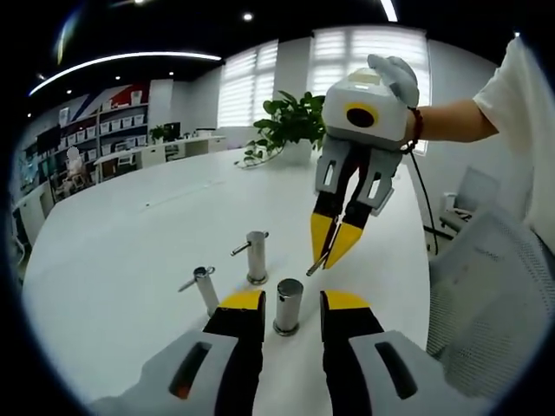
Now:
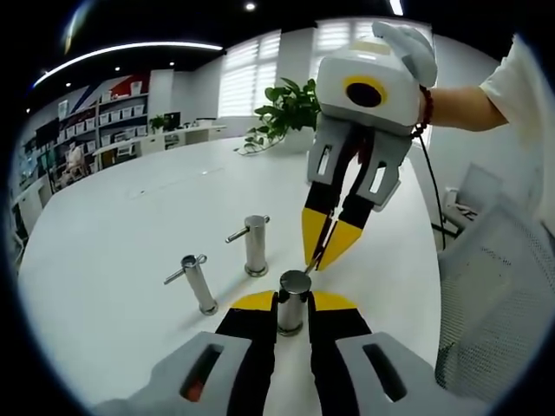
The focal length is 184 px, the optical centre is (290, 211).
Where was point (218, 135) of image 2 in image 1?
[218, 146]
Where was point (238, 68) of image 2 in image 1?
[237, 78]
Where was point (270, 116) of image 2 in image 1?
[269, 129]
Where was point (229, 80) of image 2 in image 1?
[227, 90]
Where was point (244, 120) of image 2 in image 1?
[243, 131]
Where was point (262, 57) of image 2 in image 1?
[260, 67]
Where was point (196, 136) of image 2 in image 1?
[196, 147]
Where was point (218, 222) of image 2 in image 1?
[221, 235]
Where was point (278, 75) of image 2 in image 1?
[276, 88]
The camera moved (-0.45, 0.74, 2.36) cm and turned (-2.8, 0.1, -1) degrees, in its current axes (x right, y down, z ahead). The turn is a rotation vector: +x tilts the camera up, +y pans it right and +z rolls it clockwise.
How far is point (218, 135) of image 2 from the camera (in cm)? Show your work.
Match in image 1: (218, 146)
Lens distortion: too large to triangulate
Depth by eye: about 282.2 cm
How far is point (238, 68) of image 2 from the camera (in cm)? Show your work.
Match in image 1: (237, 78)
Lens distortion: too large to triangulate
Depth by eye: about 279.5 cm
